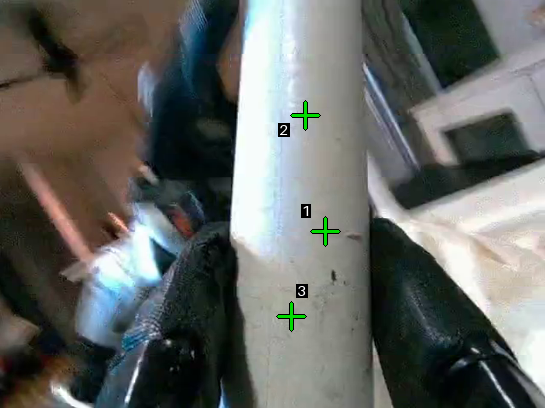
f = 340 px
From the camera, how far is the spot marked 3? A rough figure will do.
0.08 m or so.

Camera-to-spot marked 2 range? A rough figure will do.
Its depth is about 0.09 m.

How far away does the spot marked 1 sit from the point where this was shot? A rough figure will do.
0.08 m.

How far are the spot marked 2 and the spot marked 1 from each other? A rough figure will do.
My estimate is 0.03 m.

